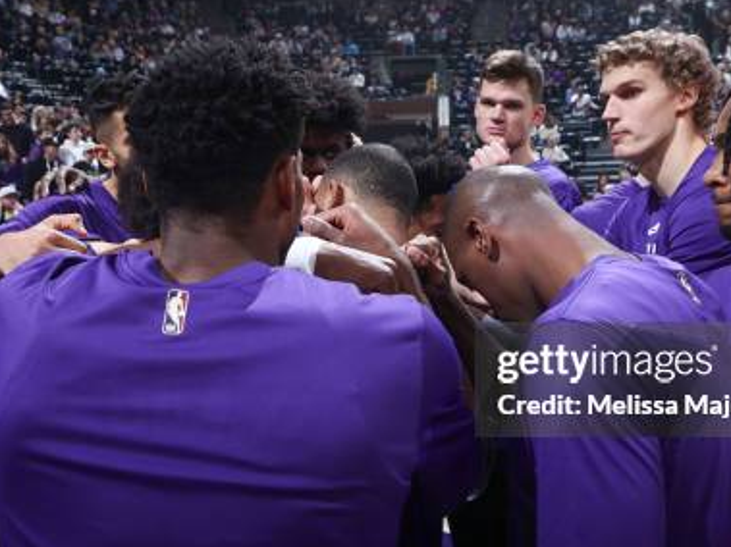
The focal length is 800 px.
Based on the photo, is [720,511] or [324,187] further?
[324,187]

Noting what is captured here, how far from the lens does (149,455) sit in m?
1.14

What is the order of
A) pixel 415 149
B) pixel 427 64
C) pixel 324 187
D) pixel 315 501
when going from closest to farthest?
pixel 315 501 → pixel 324 187 → pixel 415 149 → pixel 427 64

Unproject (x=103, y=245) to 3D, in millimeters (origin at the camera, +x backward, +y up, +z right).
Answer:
(-1885, 66, -614)

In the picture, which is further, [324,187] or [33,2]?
[33,2]

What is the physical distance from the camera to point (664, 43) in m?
2.86

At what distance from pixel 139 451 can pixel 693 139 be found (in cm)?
236

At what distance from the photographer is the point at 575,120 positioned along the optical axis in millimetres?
20042

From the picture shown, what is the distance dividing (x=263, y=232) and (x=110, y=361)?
1.04 feet

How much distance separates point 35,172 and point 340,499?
32.5 feet

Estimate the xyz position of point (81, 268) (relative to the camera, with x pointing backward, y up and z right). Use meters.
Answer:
(-1.28, 0.01, -0.45)

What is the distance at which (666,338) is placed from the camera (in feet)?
4.50

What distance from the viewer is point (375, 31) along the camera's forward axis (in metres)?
26.1

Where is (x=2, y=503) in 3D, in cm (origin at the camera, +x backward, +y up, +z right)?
(-121, -34, -54)

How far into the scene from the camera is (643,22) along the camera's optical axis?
22.8 metres

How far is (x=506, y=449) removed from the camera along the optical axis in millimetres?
1455

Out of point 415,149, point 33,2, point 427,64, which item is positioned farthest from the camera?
point 427,64

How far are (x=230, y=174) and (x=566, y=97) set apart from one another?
21.5 meters

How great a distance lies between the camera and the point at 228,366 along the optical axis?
3.78 ft

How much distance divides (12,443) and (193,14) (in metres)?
25.3

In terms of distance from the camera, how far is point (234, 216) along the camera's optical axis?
50.8 inches

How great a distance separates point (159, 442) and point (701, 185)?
2.10 meters

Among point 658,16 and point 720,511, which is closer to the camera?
point 720,511
